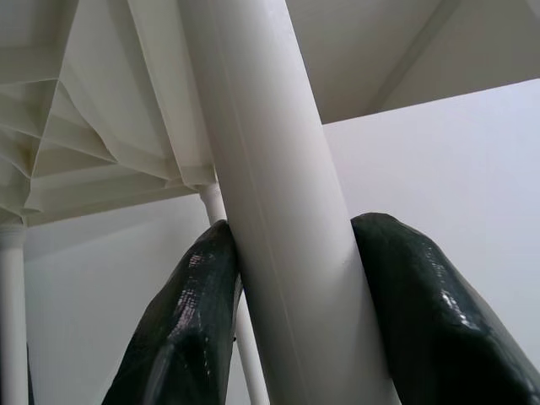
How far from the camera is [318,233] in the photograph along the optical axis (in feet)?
0.249

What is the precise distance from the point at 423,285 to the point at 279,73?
0.059 metres

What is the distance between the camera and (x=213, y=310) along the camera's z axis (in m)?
0.064

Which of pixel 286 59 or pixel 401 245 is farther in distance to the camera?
pixel 286 59

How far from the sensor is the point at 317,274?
0.074 meters

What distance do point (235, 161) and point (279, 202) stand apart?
14 mm

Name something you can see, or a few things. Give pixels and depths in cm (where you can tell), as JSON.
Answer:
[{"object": "smooth white table leg", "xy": [278, 203], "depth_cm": 7.8}, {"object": "ribbed white tabletop", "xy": [93, 102]}]

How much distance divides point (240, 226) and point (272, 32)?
0.048m

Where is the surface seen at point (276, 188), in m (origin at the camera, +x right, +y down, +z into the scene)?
(0.002, -0.002, 0.078)

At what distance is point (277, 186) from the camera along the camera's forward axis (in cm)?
7.8

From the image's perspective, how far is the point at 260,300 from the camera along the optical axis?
7.8 centimetres

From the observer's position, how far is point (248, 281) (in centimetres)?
8.1

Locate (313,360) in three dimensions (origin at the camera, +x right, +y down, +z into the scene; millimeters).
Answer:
(10, 34, 72)

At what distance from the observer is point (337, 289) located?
0.074 m

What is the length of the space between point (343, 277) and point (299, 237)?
13 mm

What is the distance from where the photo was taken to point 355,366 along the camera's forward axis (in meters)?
0.072
